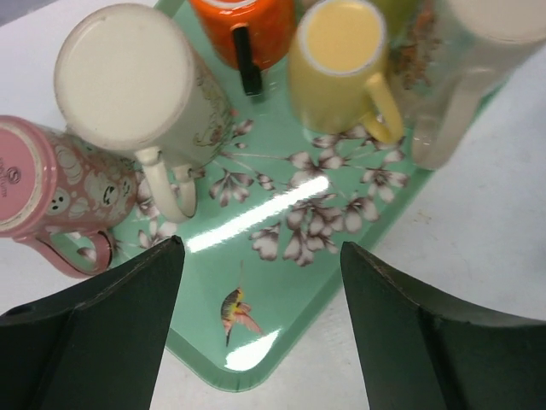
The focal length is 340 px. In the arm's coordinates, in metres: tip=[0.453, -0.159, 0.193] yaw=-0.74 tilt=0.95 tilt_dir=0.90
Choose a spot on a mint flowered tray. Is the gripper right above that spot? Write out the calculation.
Mint flowered tray: pixel (266, 219)
Spot straight below the gripper: (286, 238)
Gap right in the image ≈ -0.019 m
Gap up in the image ≈ 0.018 m
Image right, in the arm's axes = (cos(yaw), sin(yaw)) = (cos(-0.74), sin(-0.74)) = (0.738, -0.674)
Image up, in the arm's axes = (-sin(yaw), cos(yaw)) = (0.674, 0.738)
Move = gap right · image right + gap up · image up = -0.019 · (0.738, -0.674) + 0.018 · (0.674, 0.738) = (-0.002, 0.026) m
Goal = tip + move = (0.453, -0.159) + (-0.002, 0.026) = (0.451, -0.133) m
Distance to move = √((-0.002)² + 0.026²) = 0.026 m
Lined up (within 0.02 m)? 0.026 ≥ 0.02, so no
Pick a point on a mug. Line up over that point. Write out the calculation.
Mug: pixel (137, 93)
Spot straight below the gripper: (286, 238)
Gap right in the image ≈ -0.093 m
Gap up in the image ≈ 0.098 m
Image right, in the arm's axes = (cos(yaw), sin(yaw)) = (cos(-0.74), sin(-0.74)) = (0.738, -0.674)
Image up, in the arm's axes = (-sin(yaw), cos(yaw)) = (0.674, 0.738)
Move = gap right · image right + gap up · image up = -0.093 · (0.738, -0.674) + 0.098 · (0.674, 0.738) = (-0.003, 0.135) m
Goal = tip + move = (0.453, -0.159) + (-0.003, 0.135) = (0.450, -0.024) m
Distance to move = √((-0.003)² + 0.135²) = 0.135 m
Lined up before moving (within 0.02 m)? 0.135 ≥ 0.02, so no
